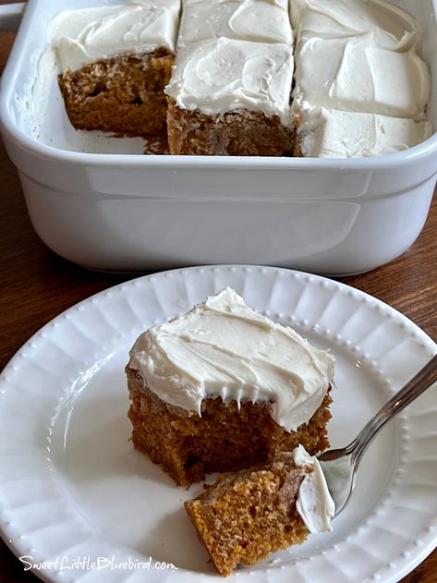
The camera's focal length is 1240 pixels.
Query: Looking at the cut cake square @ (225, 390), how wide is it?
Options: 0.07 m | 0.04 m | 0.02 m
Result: 0.07 m
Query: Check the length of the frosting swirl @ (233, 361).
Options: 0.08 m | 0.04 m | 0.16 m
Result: 0.08 m
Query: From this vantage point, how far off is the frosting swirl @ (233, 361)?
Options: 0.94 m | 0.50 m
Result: 0.50 m
